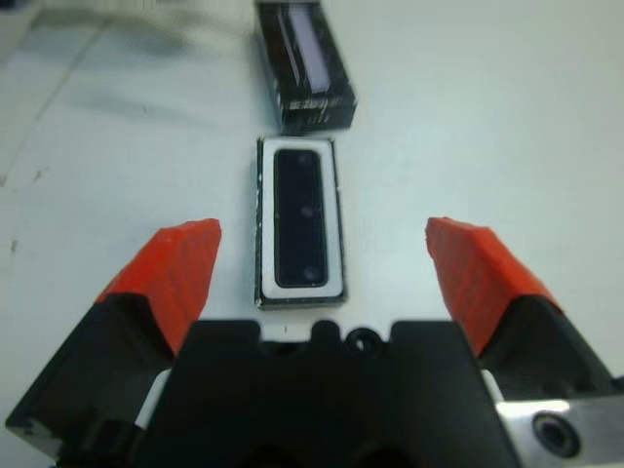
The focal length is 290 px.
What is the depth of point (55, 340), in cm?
14.6
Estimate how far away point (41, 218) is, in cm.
16.5
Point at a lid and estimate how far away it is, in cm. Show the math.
Pixel: (304, 66)
Edges: (270, 70), (339, 56)
Span in the image = √((339 − 270)² + (70 − 56)²) = 70 px
Actual span ≈ 5.1 cm
Distance from the camera = focal length × actual span / span in the image = 290 × 5.1 / 70 = 21.1 cm
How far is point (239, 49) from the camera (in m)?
0.231
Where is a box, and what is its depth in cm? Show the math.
Pixel: (265, 235)
Edges: (257, 223), (340, 219)
Span in the image = √((340 − 257)² + (223 − 219)²) = 83 px
Actual span ≈ 4.7 cm
Distance from the camera = focal length × actual span / span in the image = 290 × 4.7 / 83 = 16.4 cm
